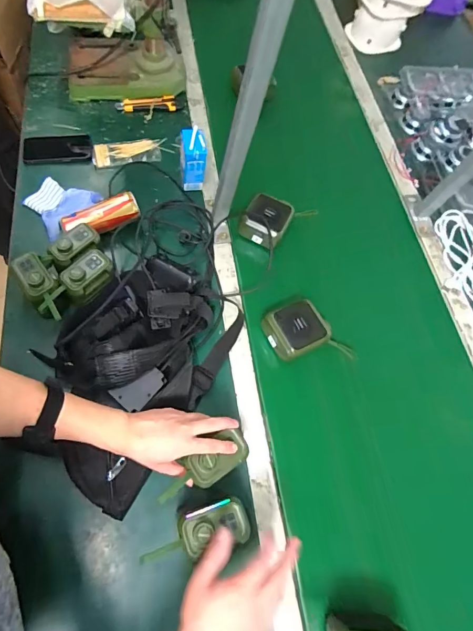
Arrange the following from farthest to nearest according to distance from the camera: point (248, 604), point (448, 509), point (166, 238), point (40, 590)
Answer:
point (448, 509), point (166, 238), point (40, 590), point (248, 604)

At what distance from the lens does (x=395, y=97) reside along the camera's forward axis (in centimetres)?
98.7

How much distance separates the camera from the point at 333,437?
3.184 ft

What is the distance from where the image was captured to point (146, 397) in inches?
21.98

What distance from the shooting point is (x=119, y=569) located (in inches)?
20.60

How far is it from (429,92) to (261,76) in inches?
28.22

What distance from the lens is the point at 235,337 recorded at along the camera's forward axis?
676 millimetres

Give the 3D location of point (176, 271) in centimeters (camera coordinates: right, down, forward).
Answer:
(-12.0, -8.2, 64.8)

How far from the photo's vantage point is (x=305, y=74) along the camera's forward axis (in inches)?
46.73

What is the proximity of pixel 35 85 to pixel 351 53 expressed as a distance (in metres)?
0.857

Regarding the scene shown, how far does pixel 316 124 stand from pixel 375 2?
13.68 inches

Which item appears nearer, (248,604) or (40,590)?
(248,604)

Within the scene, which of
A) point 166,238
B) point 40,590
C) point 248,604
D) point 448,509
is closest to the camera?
point 248,604

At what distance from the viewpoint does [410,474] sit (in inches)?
35.06

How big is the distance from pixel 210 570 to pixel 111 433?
18.5cm

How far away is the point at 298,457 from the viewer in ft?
3.241

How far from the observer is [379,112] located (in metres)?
0.958

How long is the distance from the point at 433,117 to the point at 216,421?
2.798 ft

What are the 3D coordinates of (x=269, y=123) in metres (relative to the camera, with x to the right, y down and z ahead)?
(0.090, -0.693, 1.322)

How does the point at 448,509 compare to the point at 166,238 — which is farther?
the point at 448,509

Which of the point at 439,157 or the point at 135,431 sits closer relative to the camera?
the point at 135,431

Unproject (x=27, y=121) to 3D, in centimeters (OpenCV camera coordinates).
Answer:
(-50.1, -46.0, 77.5)

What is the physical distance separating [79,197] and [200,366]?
16.77 inches
